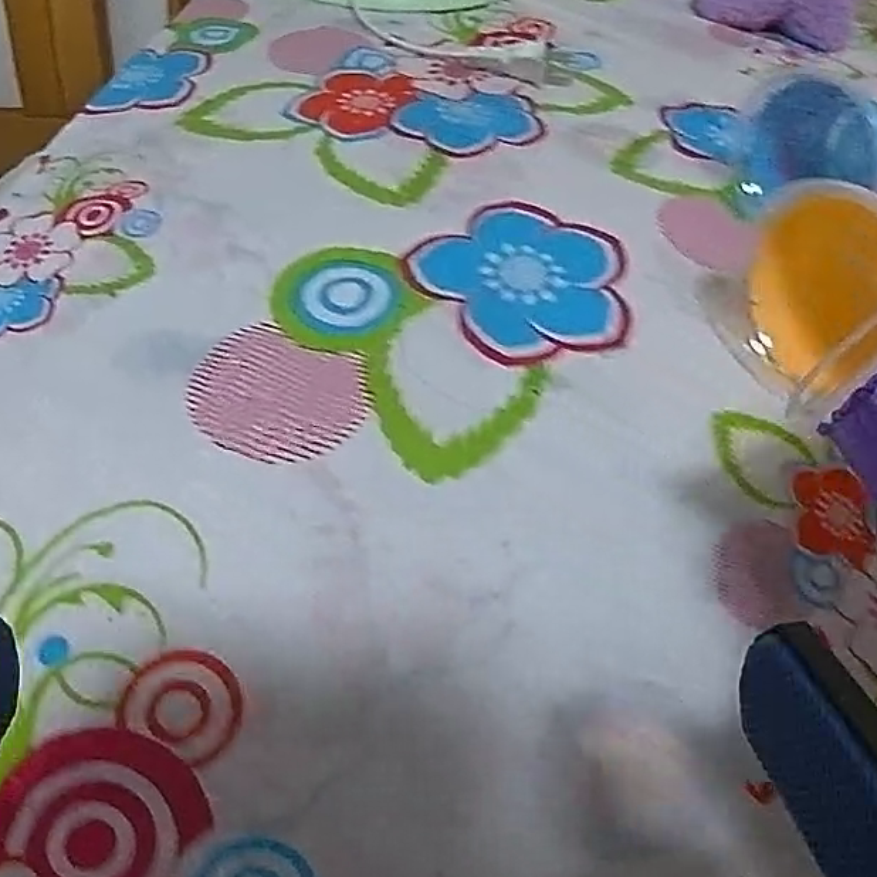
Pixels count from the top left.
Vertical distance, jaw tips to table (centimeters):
8
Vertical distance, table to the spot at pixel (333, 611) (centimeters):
0
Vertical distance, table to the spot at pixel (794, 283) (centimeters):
3
